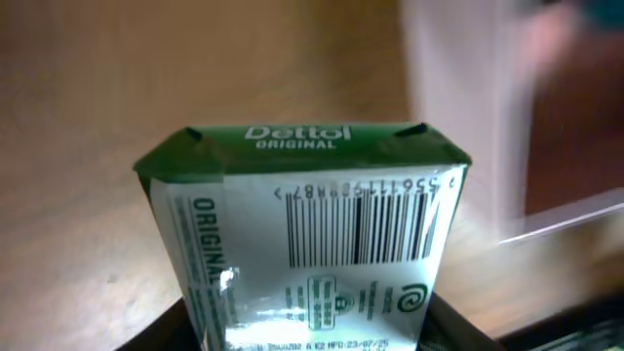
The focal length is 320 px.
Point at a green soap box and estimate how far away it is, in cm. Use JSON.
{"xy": [303, 224], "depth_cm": 5.4}
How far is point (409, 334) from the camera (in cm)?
6.8
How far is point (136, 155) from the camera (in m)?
0.208
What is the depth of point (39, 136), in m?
0.192
